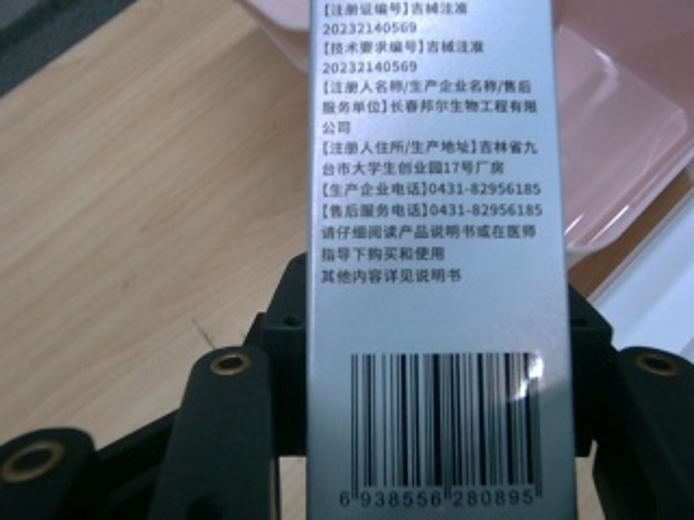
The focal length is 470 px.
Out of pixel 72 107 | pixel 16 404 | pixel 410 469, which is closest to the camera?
pixel 410 469

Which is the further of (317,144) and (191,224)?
(191,224)

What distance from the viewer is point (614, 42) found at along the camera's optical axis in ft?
1.100

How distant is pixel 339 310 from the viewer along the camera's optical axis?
7.1 centimetres

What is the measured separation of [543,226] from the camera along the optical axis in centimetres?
7.1

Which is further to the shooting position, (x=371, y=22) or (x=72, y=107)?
(x=72, y=107)

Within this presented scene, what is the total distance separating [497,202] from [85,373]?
33.0 centimetres

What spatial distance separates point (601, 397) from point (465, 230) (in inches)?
1.38

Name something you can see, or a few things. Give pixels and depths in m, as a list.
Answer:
- carton [437,196]: 0.073 m

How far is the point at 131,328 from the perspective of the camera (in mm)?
327

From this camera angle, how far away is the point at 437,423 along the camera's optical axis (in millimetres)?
67

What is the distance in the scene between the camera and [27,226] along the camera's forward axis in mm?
360

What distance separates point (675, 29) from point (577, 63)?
0.216ft

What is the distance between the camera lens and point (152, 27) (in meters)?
0.407

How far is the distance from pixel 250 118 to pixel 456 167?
1.064 feet

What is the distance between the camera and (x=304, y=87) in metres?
0.373

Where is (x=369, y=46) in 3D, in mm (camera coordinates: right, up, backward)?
(4, 35, -76)

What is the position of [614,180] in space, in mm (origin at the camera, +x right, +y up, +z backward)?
(188, 56, -322)
